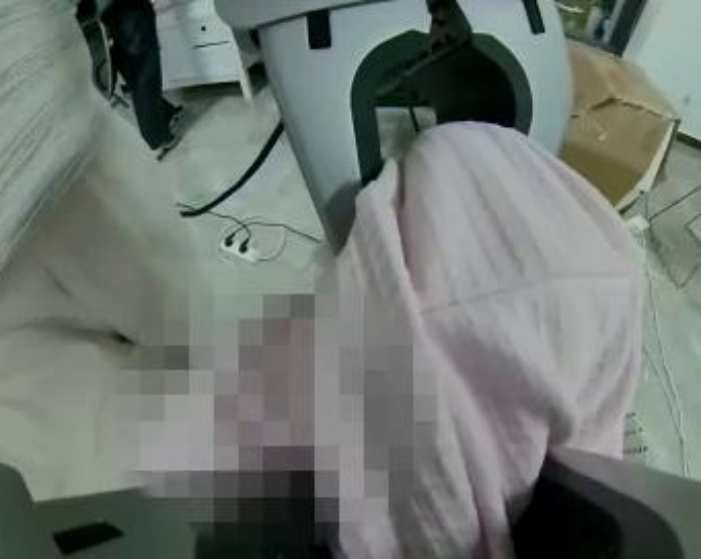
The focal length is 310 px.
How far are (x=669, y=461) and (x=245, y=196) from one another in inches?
83.23

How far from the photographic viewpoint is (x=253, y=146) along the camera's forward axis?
176.7 cm

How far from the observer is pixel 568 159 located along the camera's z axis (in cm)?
90.6

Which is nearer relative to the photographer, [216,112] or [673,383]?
[673,383]

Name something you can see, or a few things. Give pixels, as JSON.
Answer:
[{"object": "cloth", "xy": [492, 368]}]

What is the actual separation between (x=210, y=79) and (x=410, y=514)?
268.9 centimetres

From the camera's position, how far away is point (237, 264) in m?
1.298

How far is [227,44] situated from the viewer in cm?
178.9

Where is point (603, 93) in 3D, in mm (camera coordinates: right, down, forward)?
(814, -663, 730)

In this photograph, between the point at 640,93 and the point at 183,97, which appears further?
the point at 183,97

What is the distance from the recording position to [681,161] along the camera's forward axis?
143.2 cm

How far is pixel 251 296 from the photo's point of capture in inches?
47.29

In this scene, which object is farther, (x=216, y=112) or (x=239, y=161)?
(x=216, y=112)

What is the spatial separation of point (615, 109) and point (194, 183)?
195.4cm

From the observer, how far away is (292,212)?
1.418 m

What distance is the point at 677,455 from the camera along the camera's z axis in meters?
0.612

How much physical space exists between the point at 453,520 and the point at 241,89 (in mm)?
2794

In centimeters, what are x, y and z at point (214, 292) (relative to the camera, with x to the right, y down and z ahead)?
(-53.6, 5.0, 123.8)
